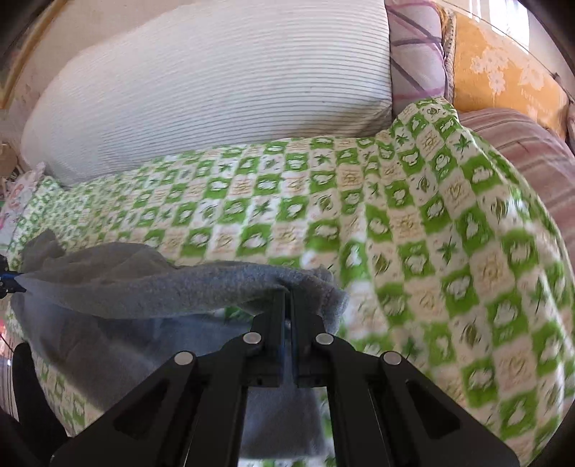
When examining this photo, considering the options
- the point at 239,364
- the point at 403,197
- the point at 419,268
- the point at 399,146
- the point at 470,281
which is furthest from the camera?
the point at 399,146

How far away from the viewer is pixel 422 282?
0.617ft

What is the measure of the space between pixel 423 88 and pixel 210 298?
446 mm

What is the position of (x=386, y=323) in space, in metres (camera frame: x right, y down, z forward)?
(0.088, 0.075, 0.170)

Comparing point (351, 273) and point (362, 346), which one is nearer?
point (362, 346)

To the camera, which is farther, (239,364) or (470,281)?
(470,281)

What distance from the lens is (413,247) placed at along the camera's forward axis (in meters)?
0.21

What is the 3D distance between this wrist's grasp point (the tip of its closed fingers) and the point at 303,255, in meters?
0.11

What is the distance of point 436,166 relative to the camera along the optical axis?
0.22 metres

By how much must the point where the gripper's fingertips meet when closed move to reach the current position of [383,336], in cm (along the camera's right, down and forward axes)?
(8.2, 4.8, 3.4)

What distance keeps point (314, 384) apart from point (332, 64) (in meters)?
0.43

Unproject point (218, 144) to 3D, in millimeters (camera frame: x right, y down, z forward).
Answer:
(-147, -204, 437)

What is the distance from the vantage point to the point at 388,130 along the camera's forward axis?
0.32 m

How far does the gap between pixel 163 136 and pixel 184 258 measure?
0.37 meters

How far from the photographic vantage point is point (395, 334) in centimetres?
16.4

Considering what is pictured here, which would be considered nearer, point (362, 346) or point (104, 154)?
point (362, 346)

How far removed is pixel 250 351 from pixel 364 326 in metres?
0.13

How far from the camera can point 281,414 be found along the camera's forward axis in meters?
0.12

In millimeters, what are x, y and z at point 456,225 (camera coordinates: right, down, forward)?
(179, -12, 181)

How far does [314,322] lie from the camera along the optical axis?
0.297 ft

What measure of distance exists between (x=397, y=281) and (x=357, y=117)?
1.027ft

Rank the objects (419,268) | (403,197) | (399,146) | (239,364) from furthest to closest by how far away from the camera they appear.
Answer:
(399,146), (403,197), (419,268), (239,364)

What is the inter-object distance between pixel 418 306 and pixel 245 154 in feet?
1.12

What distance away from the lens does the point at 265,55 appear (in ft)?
0.96

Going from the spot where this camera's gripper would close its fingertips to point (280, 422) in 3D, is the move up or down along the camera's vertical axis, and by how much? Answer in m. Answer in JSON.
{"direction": "down", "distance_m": 0.101}

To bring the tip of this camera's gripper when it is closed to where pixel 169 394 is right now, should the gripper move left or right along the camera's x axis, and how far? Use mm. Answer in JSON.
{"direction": "left", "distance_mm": 37}

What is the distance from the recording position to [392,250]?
0.706ft
